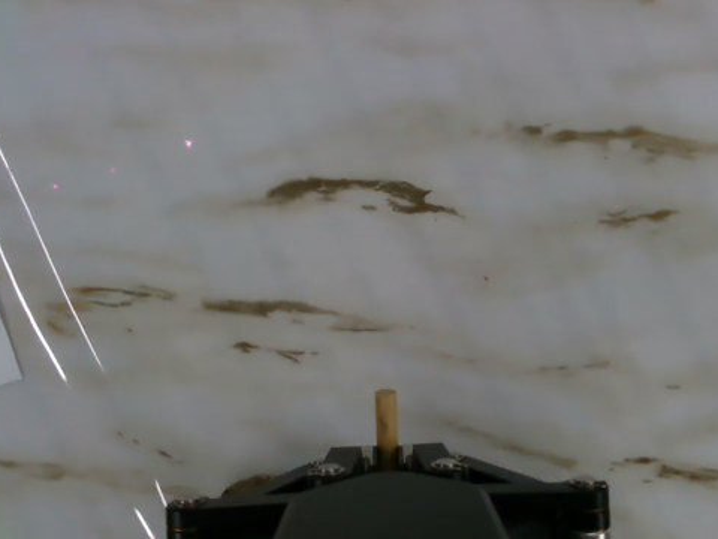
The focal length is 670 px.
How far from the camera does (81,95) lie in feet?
1.286

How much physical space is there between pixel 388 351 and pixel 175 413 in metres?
0.129

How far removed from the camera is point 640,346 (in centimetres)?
39.1

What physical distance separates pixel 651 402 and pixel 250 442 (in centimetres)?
23.8

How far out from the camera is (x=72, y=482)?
40.5cm

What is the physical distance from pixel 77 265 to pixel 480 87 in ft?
0.828

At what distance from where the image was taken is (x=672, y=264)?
0.387 meters

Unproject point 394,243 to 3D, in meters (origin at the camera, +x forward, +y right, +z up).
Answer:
(0.392, 0.020, 0.015)

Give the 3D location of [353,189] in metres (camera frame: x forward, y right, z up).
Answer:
(0.391, -0.003, 0.046)

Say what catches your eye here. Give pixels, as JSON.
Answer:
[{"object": "short wooden stick", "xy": [388, 416]}]

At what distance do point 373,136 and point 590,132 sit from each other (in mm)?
125

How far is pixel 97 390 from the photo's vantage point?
401 mm

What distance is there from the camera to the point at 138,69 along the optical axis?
0.390 meters

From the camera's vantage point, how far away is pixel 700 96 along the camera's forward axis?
381mm

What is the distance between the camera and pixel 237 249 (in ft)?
1.295
